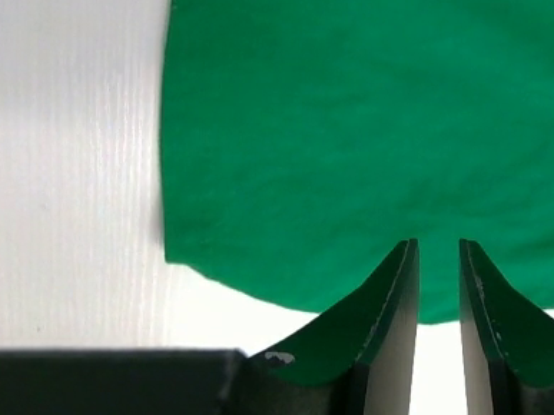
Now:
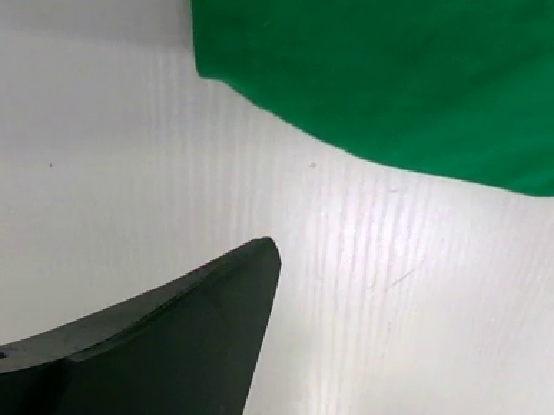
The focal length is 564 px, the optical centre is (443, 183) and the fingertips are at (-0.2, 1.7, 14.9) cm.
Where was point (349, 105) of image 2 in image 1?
[278, 275]
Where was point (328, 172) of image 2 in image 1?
[260, 319]
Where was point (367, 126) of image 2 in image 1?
[291, 288]
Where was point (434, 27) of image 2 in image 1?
[340, 219]
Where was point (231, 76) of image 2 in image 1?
[190, 260]
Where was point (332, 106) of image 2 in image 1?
[266, 276]
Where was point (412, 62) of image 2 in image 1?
[325, 242]
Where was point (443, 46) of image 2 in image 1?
[346, 231]
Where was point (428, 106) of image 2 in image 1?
[337, 271]
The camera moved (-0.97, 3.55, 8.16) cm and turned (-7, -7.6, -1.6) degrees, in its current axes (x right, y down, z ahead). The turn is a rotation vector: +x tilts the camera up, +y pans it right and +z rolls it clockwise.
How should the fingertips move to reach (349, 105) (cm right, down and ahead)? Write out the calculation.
Match in image 1: (278, 275)
Lens distortion: small
Without the rotation = (278, 275) rotated by (7, 7.6, 1.6) degrees = (357, 200)
Parallax in y = 200 - 105 = 95 px
Pixels from centre = 200 - 183 = 17 px
Depth = (focal length * move down - pixels from centre * move ahead) / parallax = (564 * 3.55 - 17 * 8.16) / 95 = (2002.2 - 138.72) / 95 = 1863.48 / 95 = 19.6 cm
Right of the camera = (x - centre x) * depth / focal length = (349 - 443) * 19.6 / 564 = -3.3 cm
Down from the camera = (y - centre y) * depth / focal length = (105 - 183) * 19.6 / 564 = -2.7 cm
From the fingertips = (right, down, depth) - fingertips = (-3.3, -2.7, 19.6) - (-0.2, 1.7, 14.9) = (-3.1, -4.4, 4.7) cm
If I closed now, would that point be between the fingertips? no
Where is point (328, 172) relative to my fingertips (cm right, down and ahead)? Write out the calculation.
Match in image 1: (260, 319)
Lens distortion: small
Without the rotation = (260, 319) rotated by (7, 7.6, 1.6) degrees = (340, 241)
Parallax in y = 241 - 172 = 69 px
Pixels from centre = 241 - 183 = 58 px
Depth = (focal length * move down - pixels from centre * move ahead) / parallax = (564 * 3.55 - 58 * 8.16) / 69 = (2002.2 - 473.28) / 69 = 1528.92 / 69 = 22.2 cm
Right of the camera = (x - centre x) * depth / focal length = (328 - 443) * 22.2 / 564 = -4.5 cm
Down from the camera = (y - centre y) * depth / focal length = (172 - 183) * 22.2 / 564 = -0.4 cm
From the fingertips = (right, down, depth) - fingertips = (-4.5, -0.4, 22.2) - (-0.2, 1.7, 14.9) = (-4.3, -2.1, 7.3) cm
If I closed now, would that point be between the fingertips? no
